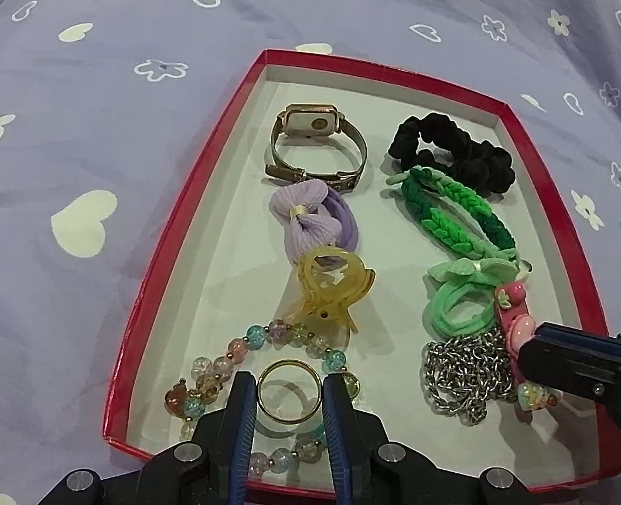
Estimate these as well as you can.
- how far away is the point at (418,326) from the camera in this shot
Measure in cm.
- 15.6 centimetres, roughly.
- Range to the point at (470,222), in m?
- 0.197 metres, roughly.
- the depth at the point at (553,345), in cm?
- The camera is 11.6 centimetres from the point at (553,345).
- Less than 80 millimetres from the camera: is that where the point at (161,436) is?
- nope
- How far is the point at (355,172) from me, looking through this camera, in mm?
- About 199 millimetres from the camera.
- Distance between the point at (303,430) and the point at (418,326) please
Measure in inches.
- I get 2.7 inches.
